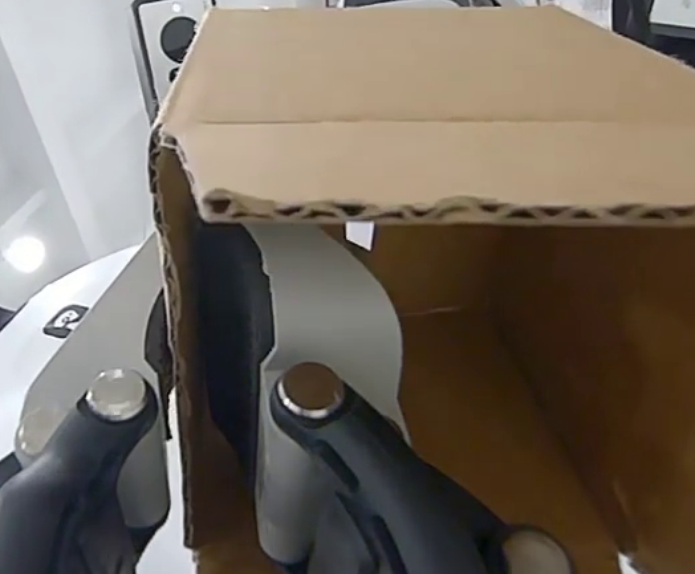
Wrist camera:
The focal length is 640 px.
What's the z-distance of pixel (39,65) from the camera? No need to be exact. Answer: Roughly 3.71 meters.
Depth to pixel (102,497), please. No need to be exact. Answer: Roughly 0.08 meters.
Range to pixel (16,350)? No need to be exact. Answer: Roughly 0.42 meters.
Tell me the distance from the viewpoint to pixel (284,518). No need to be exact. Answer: Roughly 0.09 meters.
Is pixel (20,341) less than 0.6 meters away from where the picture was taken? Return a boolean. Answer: True
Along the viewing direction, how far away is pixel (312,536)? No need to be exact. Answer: Roughly 0.09 meters.
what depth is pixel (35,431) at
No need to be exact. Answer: Roughly 0.08 meters.
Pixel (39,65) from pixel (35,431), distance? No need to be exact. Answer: Roughly 4.33 meters.
